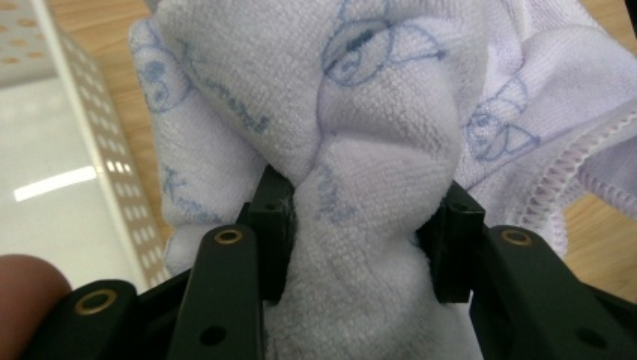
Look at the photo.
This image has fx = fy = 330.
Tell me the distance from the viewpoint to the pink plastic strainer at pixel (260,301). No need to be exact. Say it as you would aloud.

No pink plastic strainer in this image

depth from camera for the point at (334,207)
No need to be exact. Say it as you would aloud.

Three inches

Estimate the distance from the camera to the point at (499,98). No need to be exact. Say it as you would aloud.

Four inches

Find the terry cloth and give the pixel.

(376,150)

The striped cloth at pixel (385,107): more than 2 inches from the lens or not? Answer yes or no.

Not found

